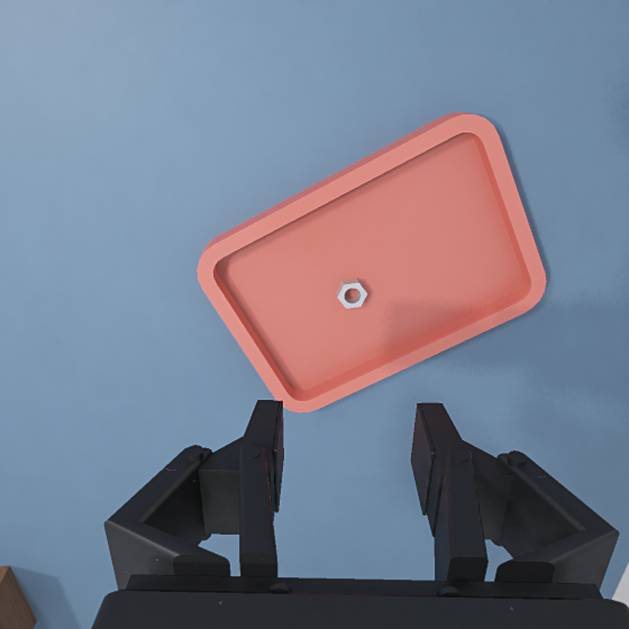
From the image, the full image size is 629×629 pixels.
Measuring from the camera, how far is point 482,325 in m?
0.265

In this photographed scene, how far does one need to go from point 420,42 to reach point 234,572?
32.8 cm

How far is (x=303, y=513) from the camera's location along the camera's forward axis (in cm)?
32.9

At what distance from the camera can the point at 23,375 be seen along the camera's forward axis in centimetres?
27.5

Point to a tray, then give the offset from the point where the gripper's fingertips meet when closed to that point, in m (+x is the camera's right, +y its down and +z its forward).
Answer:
(402, 246), offset (0.032, -0.071, 0.088)

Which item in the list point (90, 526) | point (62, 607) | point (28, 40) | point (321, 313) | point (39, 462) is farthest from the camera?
point (62, 607)

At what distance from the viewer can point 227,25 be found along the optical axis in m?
0.213

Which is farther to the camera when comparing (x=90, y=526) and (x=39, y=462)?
(x=90, y=526)

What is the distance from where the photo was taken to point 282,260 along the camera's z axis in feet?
0.834

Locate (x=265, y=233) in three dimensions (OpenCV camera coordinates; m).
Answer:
(-0.022, -0.037, 0.237)

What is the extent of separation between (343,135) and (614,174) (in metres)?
0.133

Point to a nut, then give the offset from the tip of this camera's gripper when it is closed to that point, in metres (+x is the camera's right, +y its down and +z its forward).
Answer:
(355,300), offset (0.010, -0.044, 0.094)

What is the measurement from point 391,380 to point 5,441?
0.219 metres

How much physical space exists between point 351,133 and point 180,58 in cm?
7.8

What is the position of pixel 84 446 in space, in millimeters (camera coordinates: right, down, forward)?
(-131, 75, 296)

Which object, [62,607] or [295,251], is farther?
[62,607]

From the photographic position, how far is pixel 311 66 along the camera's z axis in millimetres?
222

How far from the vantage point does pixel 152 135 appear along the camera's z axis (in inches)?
9.02

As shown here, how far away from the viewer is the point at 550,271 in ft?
0.884
